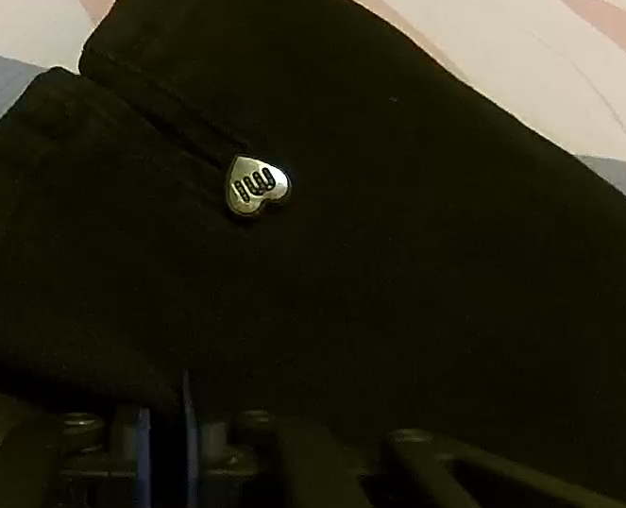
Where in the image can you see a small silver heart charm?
(259, 181)

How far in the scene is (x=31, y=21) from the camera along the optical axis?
18.5 centimetres

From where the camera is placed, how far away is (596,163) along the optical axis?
0.260m

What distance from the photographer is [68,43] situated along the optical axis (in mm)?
185

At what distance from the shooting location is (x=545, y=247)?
0.619 feet
